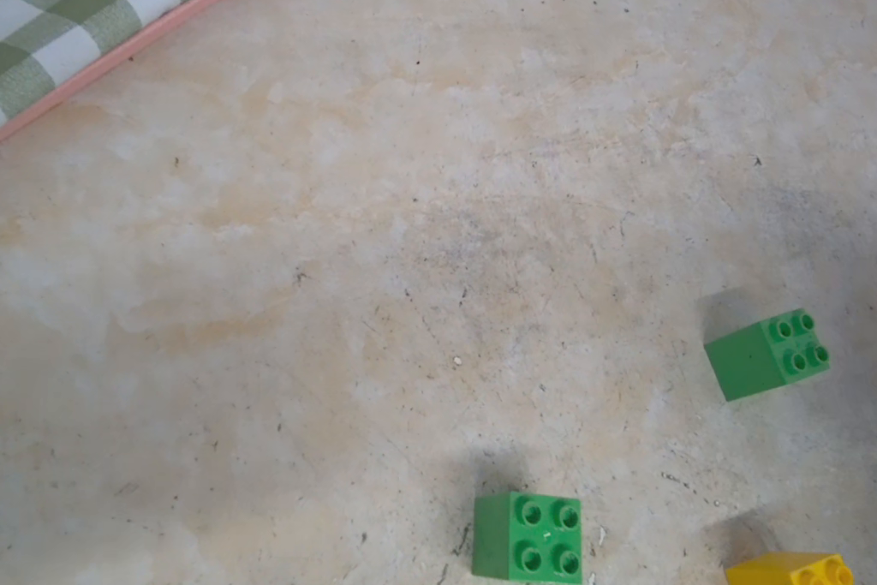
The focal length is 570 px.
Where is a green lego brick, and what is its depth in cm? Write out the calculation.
Position in the image: (527, 528)
Opposite edges: (474, 534), (580, 540)
Size in pixels = sqrt((580 - 474)**2 + (540 - 534)**2) = 106 px
True size ~ 4.3 cm
Depth = focal length * true size / size in pixels = 570 * 4.3 / 106 = 23.1 cm
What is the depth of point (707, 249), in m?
0.34
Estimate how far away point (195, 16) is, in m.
0.29
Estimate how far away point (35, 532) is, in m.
0.21
